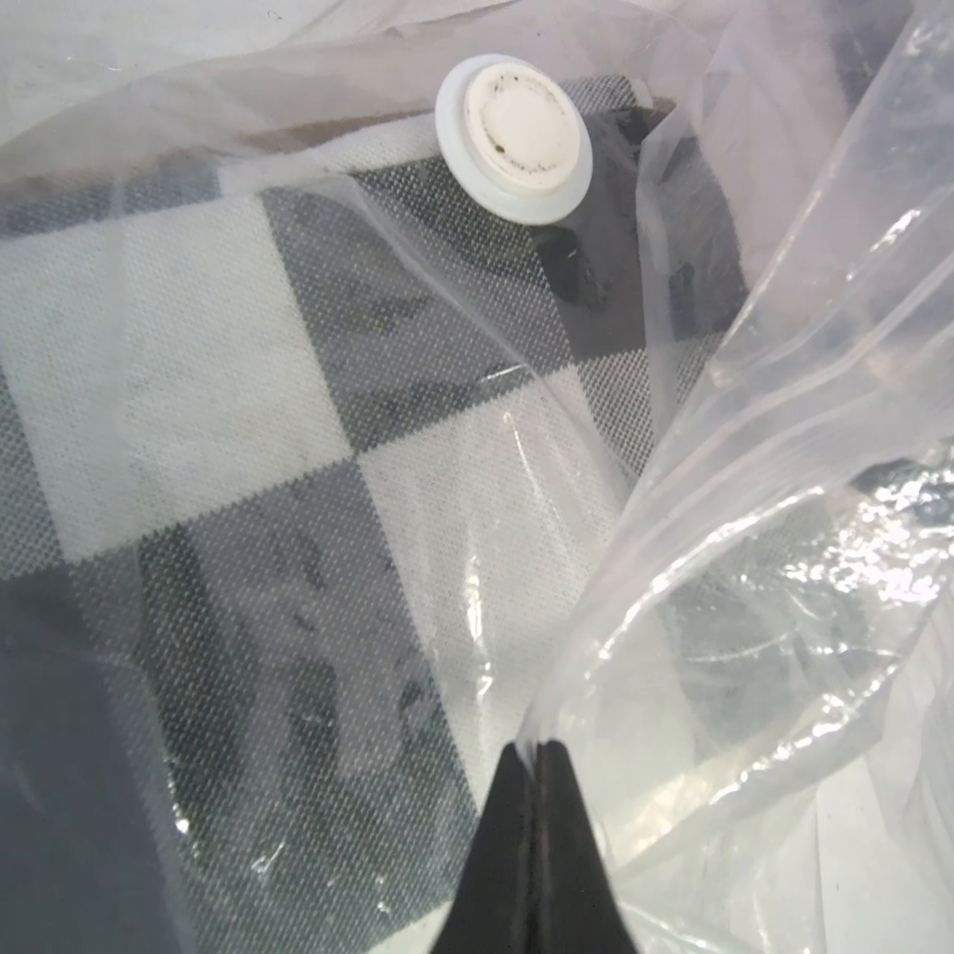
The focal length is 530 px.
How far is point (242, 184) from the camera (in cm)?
15.7
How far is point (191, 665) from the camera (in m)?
0.141
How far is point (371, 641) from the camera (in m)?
0.154
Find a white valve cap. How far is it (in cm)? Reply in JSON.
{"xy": [511, 130], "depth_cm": 17.1}
